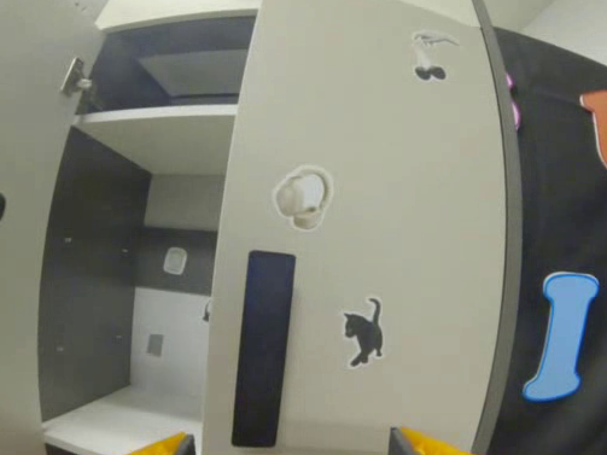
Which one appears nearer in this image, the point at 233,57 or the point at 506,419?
the point at 233,57

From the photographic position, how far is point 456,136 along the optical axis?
346 millimetres

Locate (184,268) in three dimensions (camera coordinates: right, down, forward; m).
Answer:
(-0.215, 0.081, 0.665)

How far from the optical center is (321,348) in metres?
0.288

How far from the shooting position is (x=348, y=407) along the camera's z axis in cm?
28.2

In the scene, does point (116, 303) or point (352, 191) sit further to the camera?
point (116, 303)

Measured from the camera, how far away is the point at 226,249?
286mm

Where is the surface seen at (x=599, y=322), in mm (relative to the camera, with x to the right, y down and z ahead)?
(664, 210, 651)

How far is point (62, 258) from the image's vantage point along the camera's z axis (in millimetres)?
439

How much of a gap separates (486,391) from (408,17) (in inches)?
17.98

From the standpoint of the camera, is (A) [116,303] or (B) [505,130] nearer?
(B) [505,130]

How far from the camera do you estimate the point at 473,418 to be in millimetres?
300

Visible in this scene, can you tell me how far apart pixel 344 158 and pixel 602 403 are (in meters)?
0.910

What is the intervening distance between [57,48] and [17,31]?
0.075 m

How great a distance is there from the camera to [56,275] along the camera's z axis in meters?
0.427

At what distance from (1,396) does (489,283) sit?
529 mm

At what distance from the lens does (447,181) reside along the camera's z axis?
0.334 metres

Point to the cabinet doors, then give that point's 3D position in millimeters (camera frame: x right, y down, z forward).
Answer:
[359,232], at (45, 4, 310)
